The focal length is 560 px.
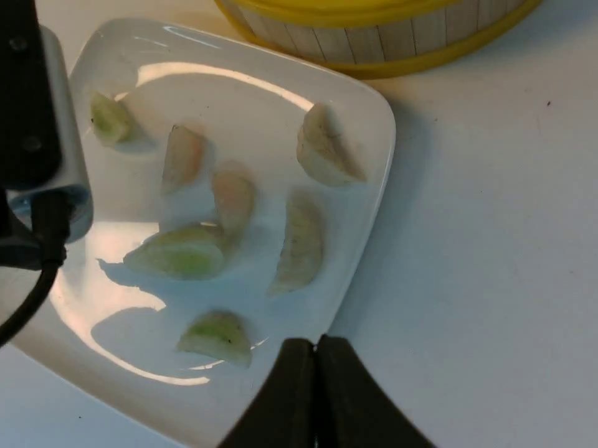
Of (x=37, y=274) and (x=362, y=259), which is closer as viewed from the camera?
(x=362, y=259)

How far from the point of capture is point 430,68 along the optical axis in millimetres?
344

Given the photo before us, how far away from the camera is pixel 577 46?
32.6 cm

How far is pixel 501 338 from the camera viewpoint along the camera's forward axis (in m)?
0.301

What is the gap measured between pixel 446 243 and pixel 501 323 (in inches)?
2.03

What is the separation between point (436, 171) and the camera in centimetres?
33.0

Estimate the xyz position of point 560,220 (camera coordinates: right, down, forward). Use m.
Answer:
(0.141, -0.002, 0.306)

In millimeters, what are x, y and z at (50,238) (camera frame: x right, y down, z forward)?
(-88, 5, 200)

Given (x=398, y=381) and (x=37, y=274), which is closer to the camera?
(x=398, y=381)

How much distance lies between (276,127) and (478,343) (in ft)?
0.573

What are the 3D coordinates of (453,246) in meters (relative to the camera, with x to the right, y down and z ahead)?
(0.087, 0.013, 0.318)

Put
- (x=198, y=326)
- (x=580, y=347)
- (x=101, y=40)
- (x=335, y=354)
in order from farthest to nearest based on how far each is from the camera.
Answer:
(x=101, y=40) > (x=198, y=326) > (x=580, y=347) > (x=335, y=354)

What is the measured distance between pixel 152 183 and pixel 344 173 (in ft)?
0.431

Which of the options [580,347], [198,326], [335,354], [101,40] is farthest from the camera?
[101,40]

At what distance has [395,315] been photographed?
1.042 ft

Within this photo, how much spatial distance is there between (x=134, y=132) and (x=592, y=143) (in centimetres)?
28.0

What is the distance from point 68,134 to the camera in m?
0.207

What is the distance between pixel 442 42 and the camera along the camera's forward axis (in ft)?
1.060

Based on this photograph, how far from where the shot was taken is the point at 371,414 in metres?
0.084

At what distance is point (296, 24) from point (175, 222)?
0.467ft

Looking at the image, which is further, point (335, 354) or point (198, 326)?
point (198, 326)

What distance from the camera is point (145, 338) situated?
35.2 cm

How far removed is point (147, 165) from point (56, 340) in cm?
12.9
